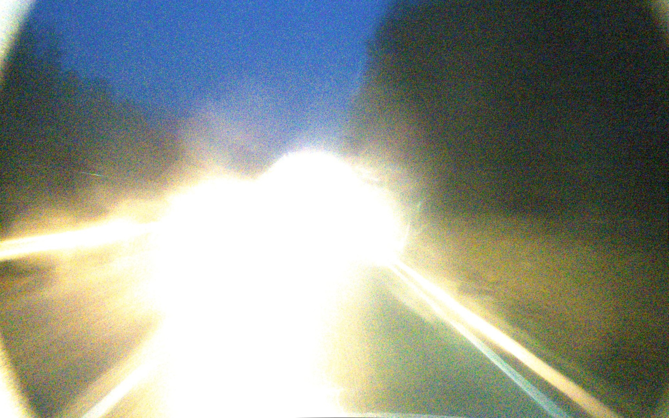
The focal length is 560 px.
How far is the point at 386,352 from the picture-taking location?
602 cm

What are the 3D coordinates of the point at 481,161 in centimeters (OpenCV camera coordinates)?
(561, -166, 2227)

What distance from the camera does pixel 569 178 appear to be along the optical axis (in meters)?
14.0

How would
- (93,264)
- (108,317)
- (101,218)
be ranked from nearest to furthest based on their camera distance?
(108,317), (93,264), (101,218)

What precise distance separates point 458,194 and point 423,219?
8374mm

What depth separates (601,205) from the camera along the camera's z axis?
11747 millimetres

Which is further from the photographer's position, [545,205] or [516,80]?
[516,80]

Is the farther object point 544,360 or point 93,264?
point 93,264

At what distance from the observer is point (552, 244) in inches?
470

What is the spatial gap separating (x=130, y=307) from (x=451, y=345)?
4.57 meters

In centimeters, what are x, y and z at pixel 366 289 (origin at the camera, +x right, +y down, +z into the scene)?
(48, 147, 1029)

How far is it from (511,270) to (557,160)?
4772 mm

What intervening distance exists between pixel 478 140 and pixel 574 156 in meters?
9.43

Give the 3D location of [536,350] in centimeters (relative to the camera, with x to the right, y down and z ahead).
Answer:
(205, 145, 588)

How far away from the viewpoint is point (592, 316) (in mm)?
7419

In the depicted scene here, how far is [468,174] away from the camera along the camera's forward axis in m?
24.2

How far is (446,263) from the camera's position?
603 inches

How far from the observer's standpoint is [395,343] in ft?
21.0

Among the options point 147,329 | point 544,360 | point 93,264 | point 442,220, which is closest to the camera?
point 544,360

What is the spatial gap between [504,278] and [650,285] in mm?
3907

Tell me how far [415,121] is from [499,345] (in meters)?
29.2

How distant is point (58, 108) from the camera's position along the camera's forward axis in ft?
164

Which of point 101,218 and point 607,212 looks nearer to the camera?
point 607,212
